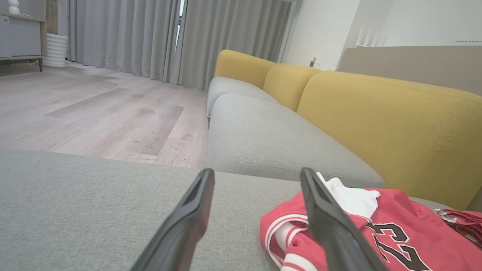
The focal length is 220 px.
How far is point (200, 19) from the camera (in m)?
3.021
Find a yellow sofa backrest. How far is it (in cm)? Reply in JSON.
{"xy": [426, 131], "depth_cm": 68.5}
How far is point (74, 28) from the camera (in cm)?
272.5
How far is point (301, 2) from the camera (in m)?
2.801
